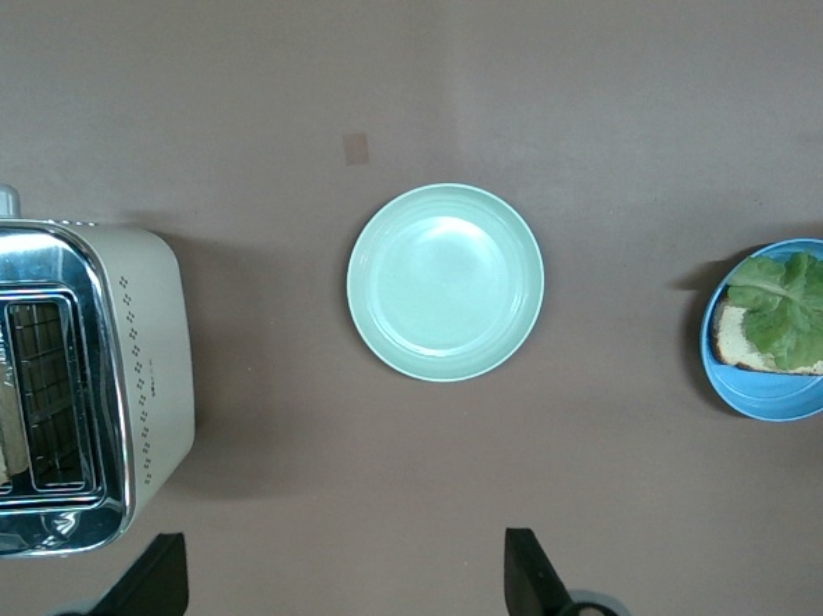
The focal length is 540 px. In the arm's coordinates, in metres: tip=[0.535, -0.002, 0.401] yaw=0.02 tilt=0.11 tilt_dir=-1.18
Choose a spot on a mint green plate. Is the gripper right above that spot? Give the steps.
Mint green plate: pixel (444, 269)
Spot straight below the gripper: (357, 328)
Offset right in the picture ~ 0.091 m
Offset up in the picture ~ 0.056 m
Picture right, in the arm's axes = (cos(yaw), sin(yaw)) = (cos(0.02), sin(0.02)) = (1.000, 0.020)
Picture up, in the arm's axes = (-sin(yaw), cos(yaw)) = (-0.020, 1.000)
Move = offset right * picture right + offset up * picture up = 0.091 * (1.000, 0.020) + 0.056 * (-0.020, 1.000) = (0.090, 0.058) m
Goal = tip + move = (0.535, -0.002) + (0.090, 0.058) = (0.625, 0.056) m
Distance to move = sqrt(0.090**2 + 0.058**2) = 0.107 m
Lined up (within 0.02 m)? 0.107 >= 0.02, so no
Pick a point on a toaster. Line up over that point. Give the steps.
Toaster: pixel (75, 304)
Spot straight below the gripper: (357, 328)
Offset right in the picture ~ -0.192 m
Offset up in the picture ~ 0.051 m
Picture right, in the arm's axes = (cos(yaw), sin(yaw)) = (cos(0.02), sin(0.02)) = (1.000, 0.020)
Picture up, in the arm's axes = (-sin(yaw), cos(yaw)) = (-0.020, 1.000)
Move = offset right * picture right + offset up * picture up = -0.192 * (1.000, 0.020) + 0.051 * (-0.020, 1.000) = (-0.193, 0.047) m
Goal = tip + move = (0.535, -0.002) + (-0.193, 0.047) = (0.342, 0.045) m
Distance to move = sqrt((-0.193)**2 + 0.047**2) = 0.199 m
Lined up to begin with (within 0.02 m)? 0.199 >= 0.02, so no
